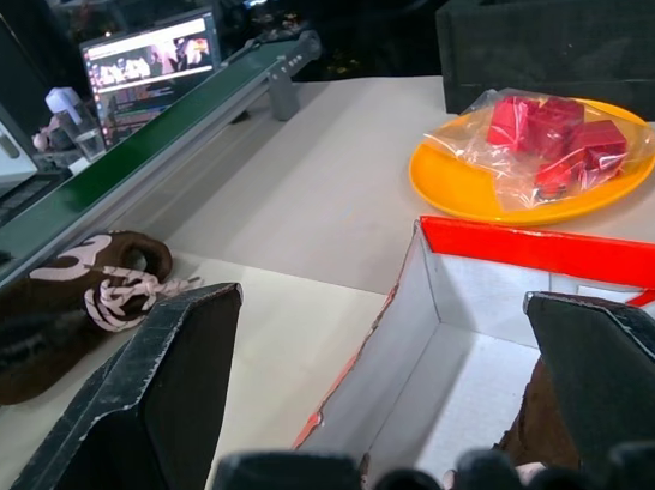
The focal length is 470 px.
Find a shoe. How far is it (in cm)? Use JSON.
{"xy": [109, 278], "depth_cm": 35.6}
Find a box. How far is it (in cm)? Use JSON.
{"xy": [430, 391], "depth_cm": 24.8}
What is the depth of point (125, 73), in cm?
76.7
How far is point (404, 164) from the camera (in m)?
0.45
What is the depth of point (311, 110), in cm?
61.1
